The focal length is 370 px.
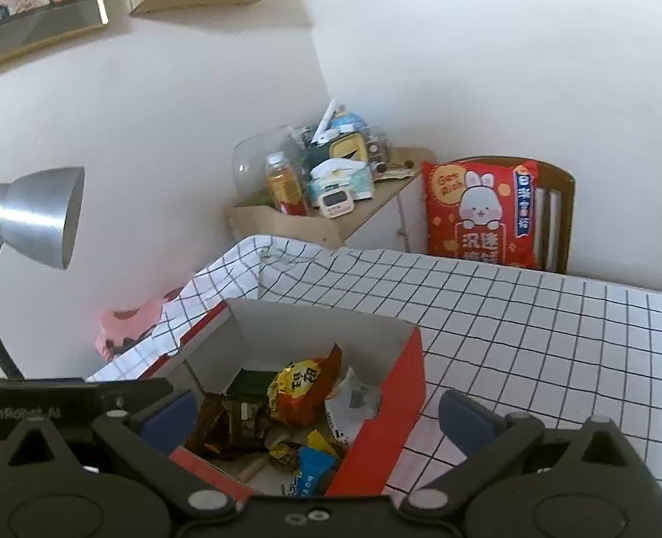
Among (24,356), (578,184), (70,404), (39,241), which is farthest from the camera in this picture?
(578,184)

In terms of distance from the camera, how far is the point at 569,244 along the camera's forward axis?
97.1 centimetres

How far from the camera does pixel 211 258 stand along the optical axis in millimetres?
931

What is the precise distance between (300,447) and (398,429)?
0.341ft

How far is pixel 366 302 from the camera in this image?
0.60 m

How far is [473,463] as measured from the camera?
0.06 m

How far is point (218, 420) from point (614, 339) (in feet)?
1.69

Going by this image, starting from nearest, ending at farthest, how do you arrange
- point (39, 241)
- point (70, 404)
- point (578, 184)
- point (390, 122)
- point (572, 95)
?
point (70, 404)
point (39, 241)
point (572, 95)
point (578, 184)
point (390, 122)

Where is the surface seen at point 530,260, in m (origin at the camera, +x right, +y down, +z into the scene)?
(0.614, -0.037, 1.033)

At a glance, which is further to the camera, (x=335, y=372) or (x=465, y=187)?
(x=465, y=187)

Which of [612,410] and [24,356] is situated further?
[24,356]

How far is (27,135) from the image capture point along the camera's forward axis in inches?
20.63

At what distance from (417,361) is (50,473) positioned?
35.1cm

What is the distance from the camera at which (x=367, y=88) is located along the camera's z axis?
3.858 ft

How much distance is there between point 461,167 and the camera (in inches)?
40.97

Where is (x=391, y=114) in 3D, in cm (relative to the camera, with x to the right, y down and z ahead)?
(20.5, -53.0, 118.7)

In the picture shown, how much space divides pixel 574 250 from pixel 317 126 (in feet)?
3.07

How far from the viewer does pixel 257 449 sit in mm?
357

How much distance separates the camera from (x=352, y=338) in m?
0.42

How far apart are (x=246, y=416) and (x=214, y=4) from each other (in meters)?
1.01

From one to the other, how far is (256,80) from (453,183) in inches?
25.71

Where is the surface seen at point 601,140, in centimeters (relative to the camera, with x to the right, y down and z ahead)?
(78.2, -39.6, 82.7)
